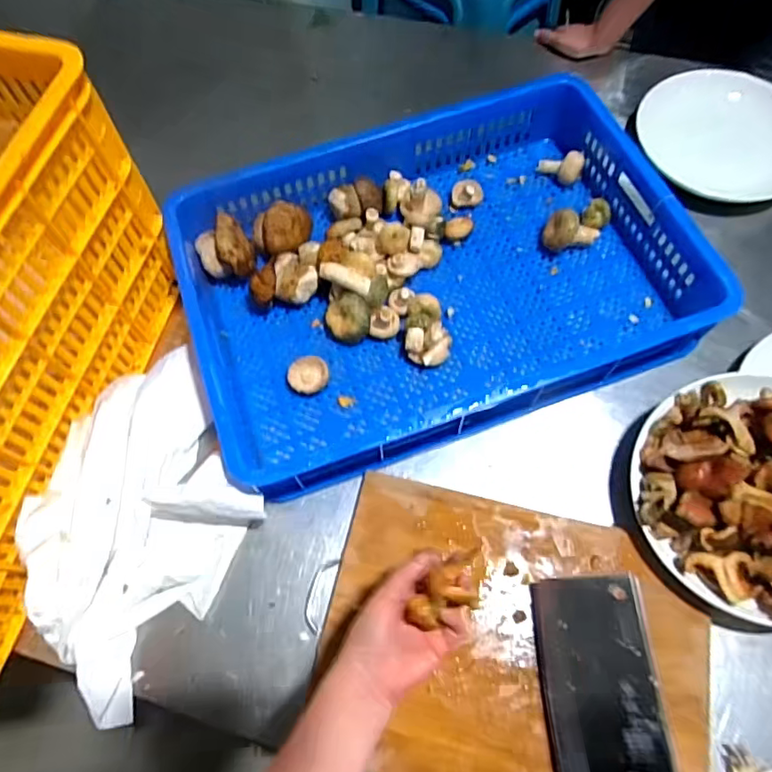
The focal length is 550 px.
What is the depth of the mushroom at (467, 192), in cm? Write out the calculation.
Edges: (450, 194), (483, 194)
True size: about 4.7 cm
Size in the image = 483 - 450 = 33 px
Depth = focal length * true size / size in the image = 550 * 4.7 / 33 = 78.3 cm
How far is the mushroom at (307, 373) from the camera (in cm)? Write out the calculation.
Edges: (286, 375), (329, 375)
True size: about 5.3 cm
Size in the image = 329 - 286 = 43 px
Depth = focal length * true size / size in the image = 550 * 5.3 / 43 = 67.8 cm
